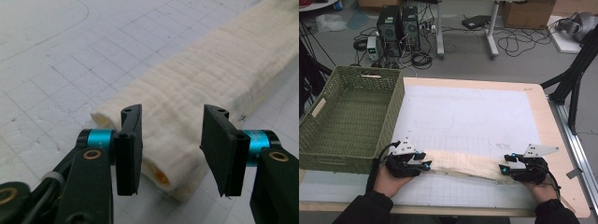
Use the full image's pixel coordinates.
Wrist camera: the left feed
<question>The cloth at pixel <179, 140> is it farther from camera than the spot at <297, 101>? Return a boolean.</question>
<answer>false</answer>
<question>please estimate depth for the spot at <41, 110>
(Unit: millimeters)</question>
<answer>145 mm</answer>
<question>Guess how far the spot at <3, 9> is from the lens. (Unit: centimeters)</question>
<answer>20.5 cm</answer>
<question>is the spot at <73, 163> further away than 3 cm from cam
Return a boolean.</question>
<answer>true</answer>
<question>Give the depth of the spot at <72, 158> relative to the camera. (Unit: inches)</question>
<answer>2.8 in</answer>
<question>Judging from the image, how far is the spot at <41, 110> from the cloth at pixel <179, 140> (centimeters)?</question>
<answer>10.0 cm</answer>
